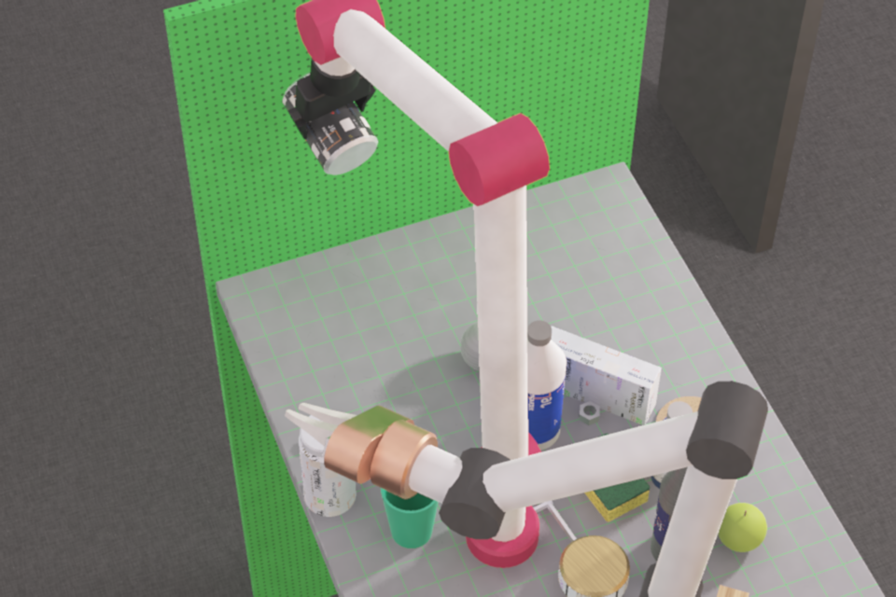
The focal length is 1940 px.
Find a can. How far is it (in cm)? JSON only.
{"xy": [594, 568], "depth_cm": 233.3}
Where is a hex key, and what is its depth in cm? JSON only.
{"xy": [556, 518], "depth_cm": 241.1}
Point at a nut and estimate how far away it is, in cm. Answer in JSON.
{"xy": [589, 408], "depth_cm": 251.3}
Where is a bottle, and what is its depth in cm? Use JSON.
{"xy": [544, 384], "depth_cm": 236.6}
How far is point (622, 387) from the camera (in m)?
2.463
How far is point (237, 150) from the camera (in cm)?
246.8
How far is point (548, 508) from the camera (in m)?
2.422
